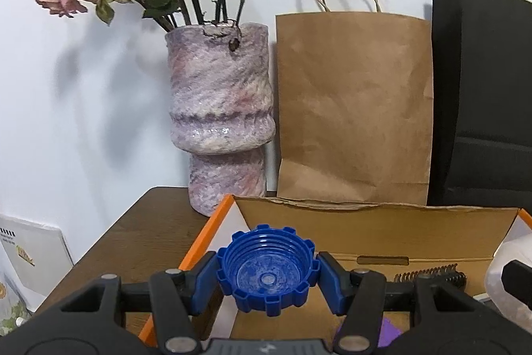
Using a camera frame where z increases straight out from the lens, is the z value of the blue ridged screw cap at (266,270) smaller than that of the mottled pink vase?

yes

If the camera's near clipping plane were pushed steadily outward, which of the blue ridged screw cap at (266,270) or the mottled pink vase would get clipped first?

the blue ridged screw cap

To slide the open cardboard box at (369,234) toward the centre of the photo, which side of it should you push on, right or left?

right

